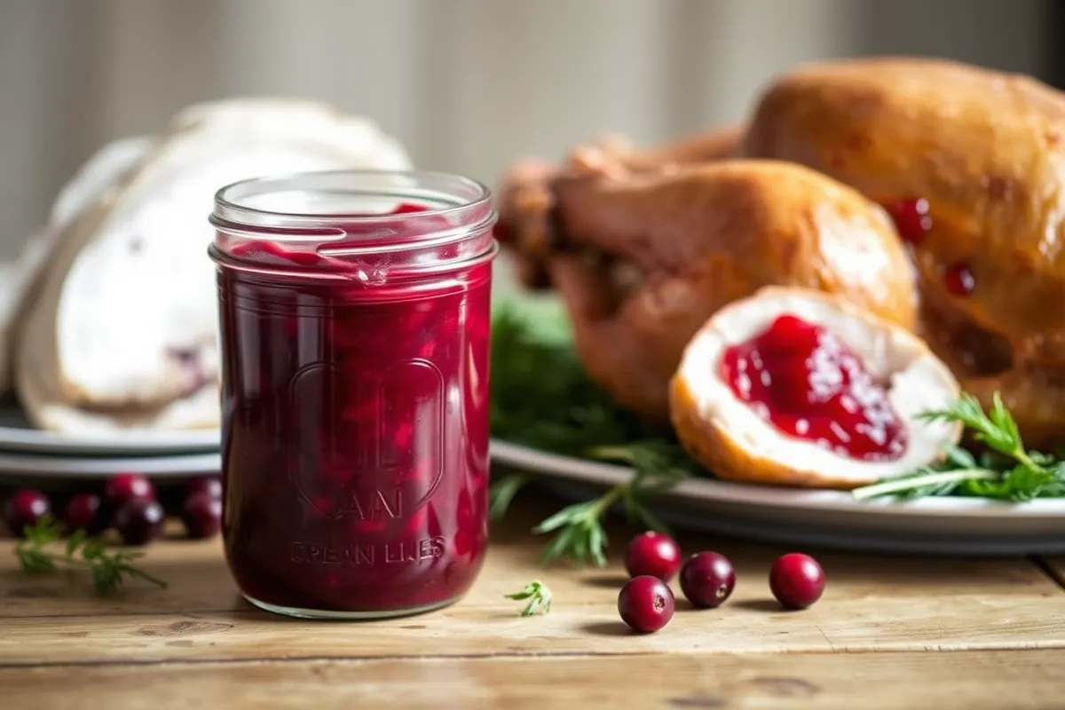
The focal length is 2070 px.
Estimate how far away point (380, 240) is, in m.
0.540
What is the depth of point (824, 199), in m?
0.635
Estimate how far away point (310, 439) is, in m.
0.544
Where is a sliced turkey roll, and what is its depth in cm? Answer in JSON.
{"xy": [165, 268], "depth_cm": 68.6}
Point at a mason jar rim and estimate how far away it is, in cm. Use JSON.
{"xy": [302, 181], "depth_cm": 59.0}
